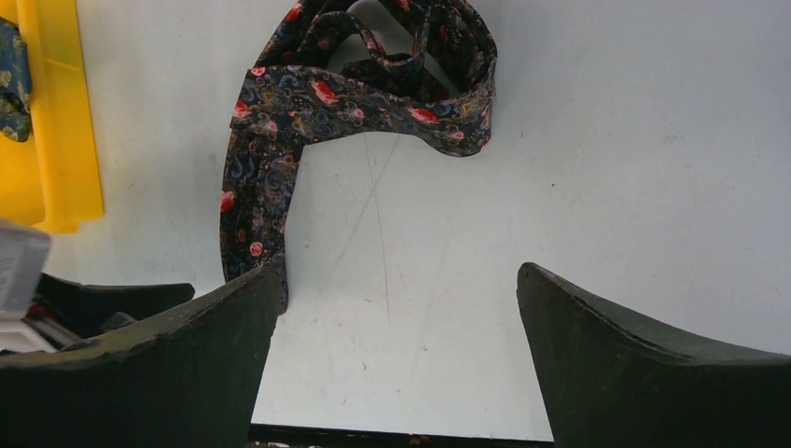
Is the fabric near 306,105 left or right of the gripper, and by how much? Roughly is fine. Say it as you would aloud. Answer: Left by seventy-three millimetres.
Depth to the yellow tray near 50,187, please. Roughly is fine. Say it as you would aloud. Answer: Four hundred millimetres.
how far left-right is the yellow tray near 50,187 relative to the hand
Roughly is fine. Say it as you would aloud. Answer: Left by three hundred fifty millimetres.
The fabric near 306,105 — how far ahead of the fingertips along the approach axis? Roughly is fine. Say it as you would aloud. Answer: One hundred ninety-six millimetres.
